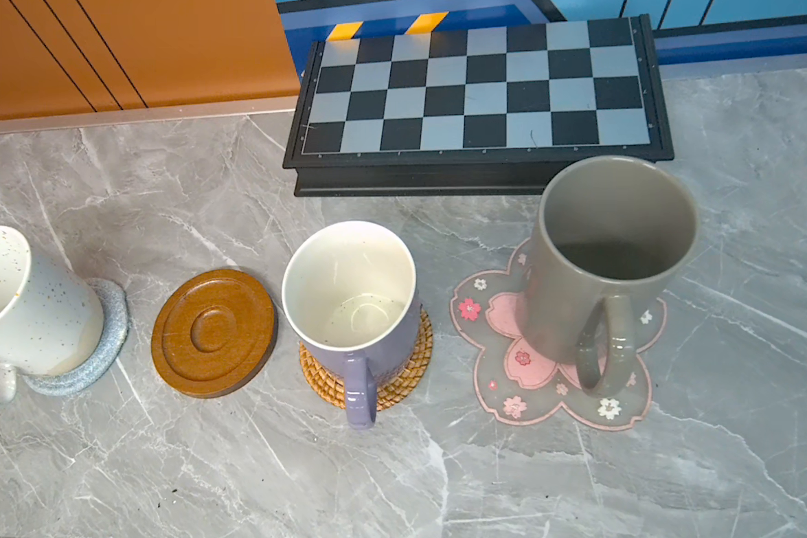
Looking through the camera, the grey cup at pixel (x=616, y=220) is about 29.6 centimeters away.
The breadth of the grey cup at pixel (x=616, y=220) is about 7.0 centimeters.
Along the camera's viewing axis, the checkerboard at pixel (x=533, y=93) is 40.0 centimeters out.
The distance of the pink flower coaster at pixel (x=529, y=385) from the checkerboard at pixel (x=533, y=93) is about 23.9 centimeters.
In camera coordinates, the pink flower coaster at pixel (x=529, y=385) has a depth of 33.7 centimeters.
